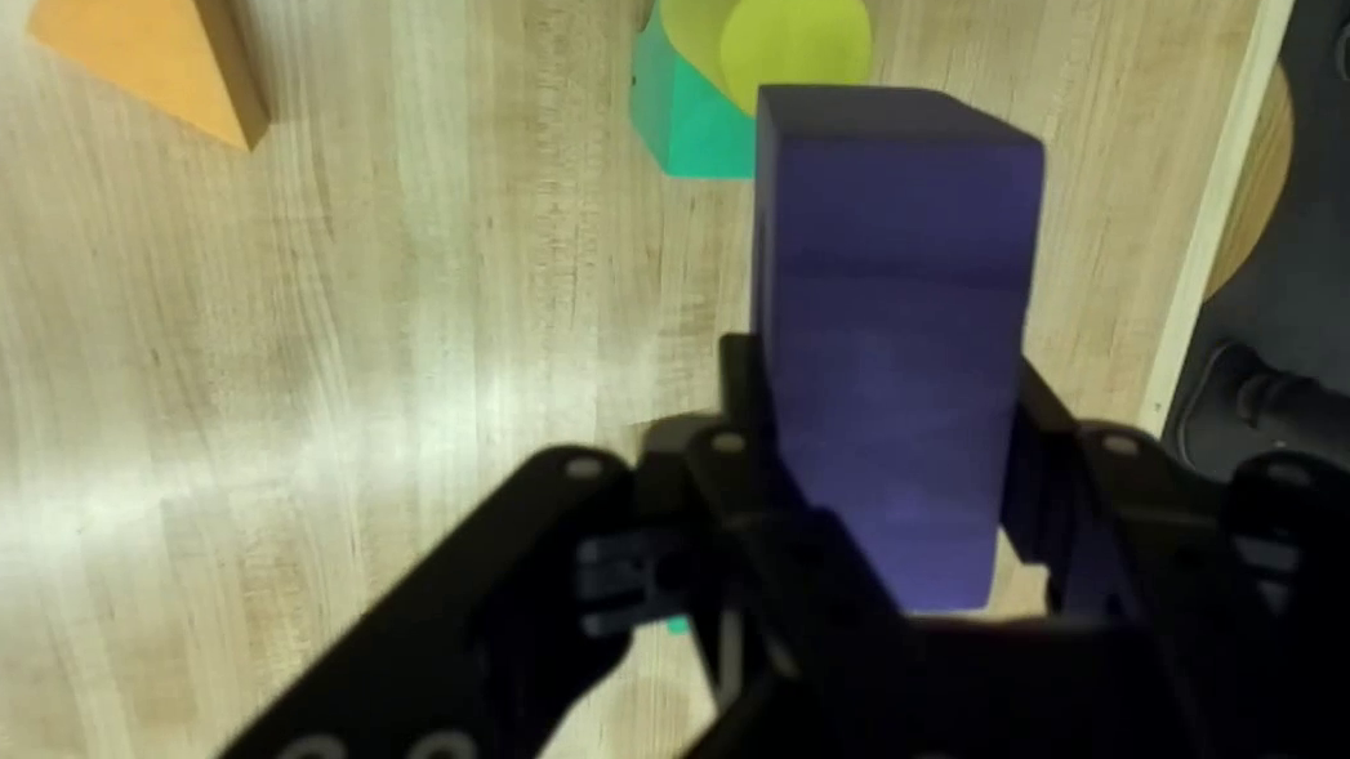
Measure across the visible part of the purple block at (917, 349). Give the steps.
Real size ≈ 3.9 cm
Opposite edges: (763, 345), (1020, 352)
Apparent size = √((1020 − 763)² + (352 − 345)²) = 257 px
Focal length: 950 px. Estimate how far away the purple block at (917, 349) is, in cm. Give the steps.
Depth = focal length × real size / apparent size = 950 × 3.9 / 257 = 14.4 cm
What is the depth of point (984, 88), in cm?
41.4
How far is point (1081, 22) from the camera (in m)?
0.412
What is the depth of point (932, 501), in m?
0.150
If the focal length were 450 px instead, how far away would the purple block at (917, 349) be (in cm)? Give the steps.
Depth = focal length × real size / apparent size = 450 × 3.9 / 257 = 6.8 cm
